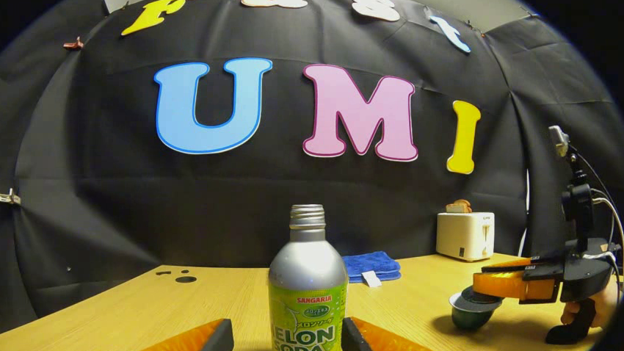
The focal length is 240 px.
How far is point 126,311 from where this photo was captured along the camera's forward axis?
0.23 meters

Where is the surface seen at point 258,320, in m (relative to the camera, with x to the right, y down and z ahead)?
(-0.075, 0.240, 0.277)

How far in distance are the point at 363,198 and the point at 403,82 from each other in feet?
1.43

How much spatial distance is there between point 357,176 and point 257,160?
262 millimetres

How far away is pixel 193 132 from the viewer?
510 millimetres

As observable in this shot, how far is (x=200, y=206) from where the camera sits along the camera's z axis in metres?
0.53

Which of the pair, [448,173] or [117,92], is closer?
[117,92]

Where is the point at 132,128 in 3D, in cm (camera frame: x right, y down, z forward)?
(-45.7, -16.4, 47.4)

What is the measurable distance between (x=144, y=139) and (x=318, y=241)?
0.56 metres

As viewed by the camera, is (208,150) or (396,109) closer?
(208,150)

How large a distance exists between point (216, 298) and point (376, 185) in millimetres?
511

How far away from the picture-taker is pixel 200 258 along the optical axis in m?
0.54

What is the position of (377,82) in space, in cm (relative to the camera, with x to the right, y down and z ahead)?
(19.8, -31.9, 63.4)

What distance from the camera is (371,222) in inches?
25.17

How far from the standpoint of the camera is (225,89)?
1.760 ft

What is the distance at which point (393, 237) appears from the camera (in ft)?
2.18

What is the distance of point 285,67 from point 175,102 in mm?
303

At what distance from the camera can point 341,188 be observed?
2.009 feet

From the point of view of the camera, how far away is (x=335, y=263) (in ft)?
0.49

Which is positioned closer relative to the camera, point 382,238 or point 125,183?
point 125,183

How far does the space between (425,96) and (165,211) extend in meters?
0.87
